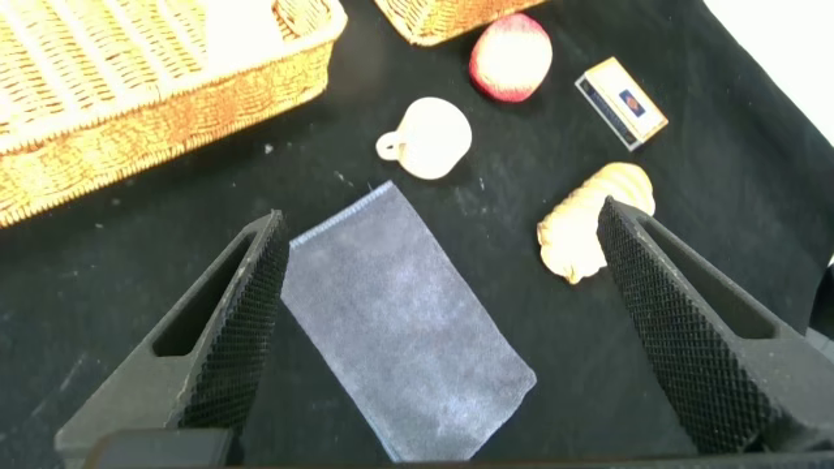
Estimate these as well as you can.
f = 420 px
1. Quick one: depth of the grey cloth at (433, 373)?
10.8 inches
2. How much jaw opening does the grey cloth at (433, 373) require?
4.4 inches
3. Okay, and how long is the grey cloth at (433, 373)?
7.0 inches
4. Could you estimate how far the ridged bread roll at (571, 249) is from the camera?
13.3 inches
